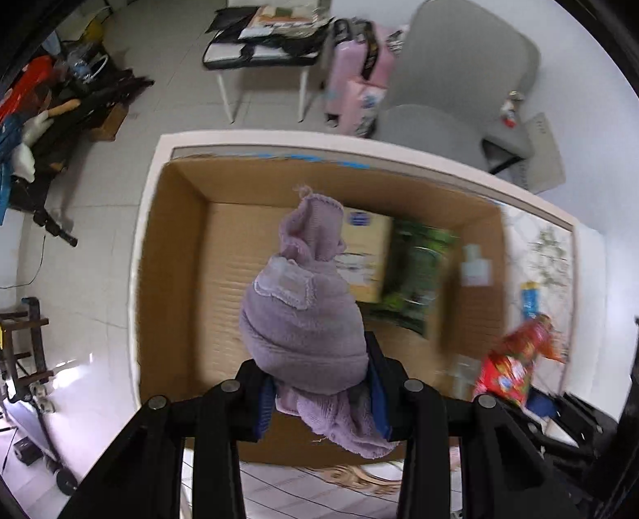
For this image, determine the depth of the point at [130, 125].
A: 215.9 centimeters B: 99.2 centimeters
B
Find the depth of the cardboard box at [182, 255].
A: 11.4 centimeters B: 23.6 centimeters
B
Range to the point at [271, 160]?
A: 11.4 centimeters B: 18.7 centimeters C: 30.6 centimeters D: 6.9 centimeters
B
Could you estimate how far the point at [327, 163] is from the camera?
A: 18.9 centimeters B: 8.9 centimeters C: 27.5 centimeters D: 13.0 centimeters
A
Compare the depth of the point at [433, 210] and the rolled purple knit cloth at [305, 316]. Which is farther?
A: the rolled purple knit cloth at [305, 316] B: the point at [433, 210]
B
